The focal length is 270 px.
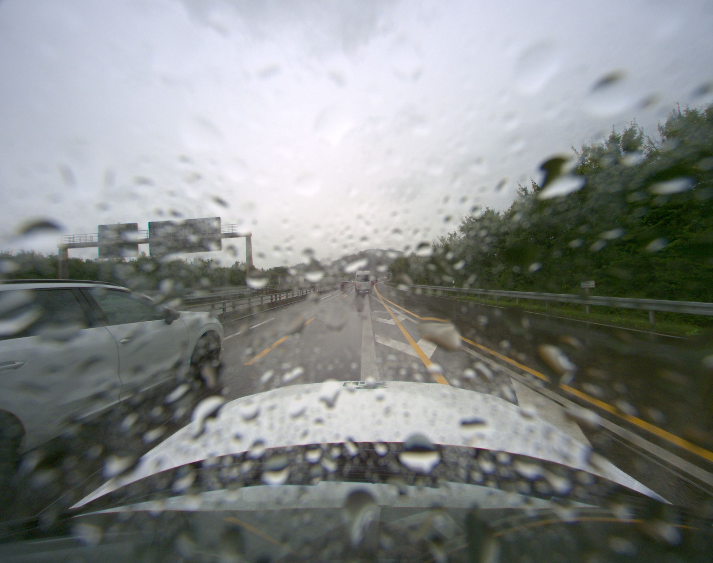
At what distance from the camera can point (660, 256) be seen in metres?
10.8

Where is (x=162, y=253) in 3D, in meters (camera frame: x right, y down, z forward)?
(-25.15, -3.37, 33.73)

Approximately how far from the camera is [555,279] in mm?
15376

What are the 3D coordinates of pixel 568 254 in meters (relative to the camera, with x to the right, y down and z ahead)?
(11.53, -1.42, 14.85)

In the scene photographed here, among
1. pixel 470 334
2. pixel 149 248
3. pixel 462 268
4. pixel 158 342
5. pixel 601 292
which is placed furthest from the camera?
pixel 149 248

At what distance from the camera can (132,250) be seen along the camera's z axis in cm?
3367

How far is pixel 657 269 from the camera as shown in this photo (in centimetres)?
1085

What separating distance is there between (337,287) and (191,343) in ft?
137

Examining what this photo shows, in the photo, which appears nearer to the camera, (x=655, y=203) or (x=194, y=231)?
(x=655, y=203)

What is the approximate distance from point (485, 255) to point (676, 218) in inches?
541

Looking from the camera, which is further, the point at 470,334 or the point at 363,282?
the point at 363,282

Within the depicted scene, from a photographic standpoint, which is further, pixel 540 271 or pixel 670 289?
pixel 540 271

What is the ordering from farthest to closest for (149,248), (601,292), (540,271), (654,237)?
(149,248) > (540,271) > (601,292) > (654,237)

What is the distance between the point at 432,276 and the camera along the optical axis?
39.0 meters

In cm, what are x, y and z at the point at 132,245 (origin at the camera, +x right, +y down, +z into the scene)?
(-2880, -422, 3361)

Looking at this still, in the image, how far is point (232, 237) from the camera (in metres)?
32.8

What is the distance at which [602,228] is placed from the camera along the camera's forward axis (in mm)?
12676

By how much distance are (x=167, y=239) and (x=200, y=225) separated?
4030 millimetres

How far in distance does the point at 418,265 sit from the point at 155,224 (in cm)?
4158

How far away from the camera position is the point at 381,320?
33.6 feet

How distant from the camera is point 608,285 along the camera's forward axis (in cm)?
1332

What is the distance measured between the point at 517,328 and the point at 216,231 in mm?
34086

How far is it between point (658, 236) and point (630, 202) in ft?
6.92
